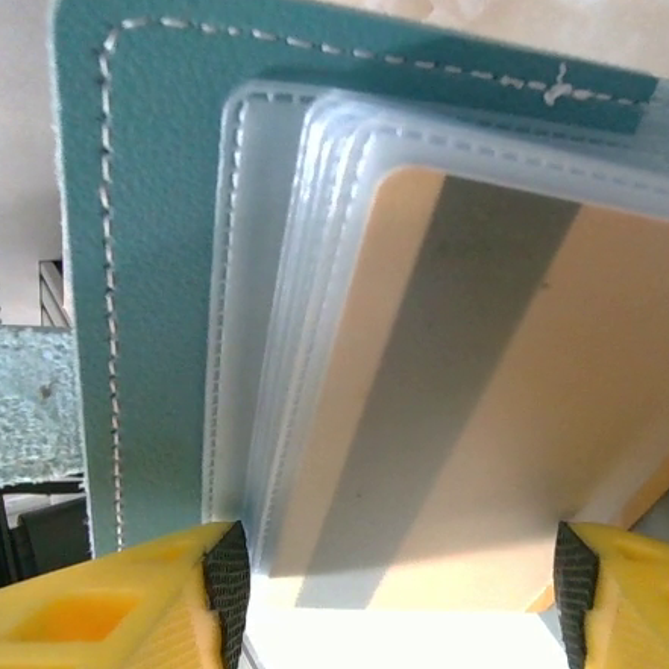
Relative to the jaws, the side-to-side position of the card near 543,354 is 1.6 centimetres to the right.
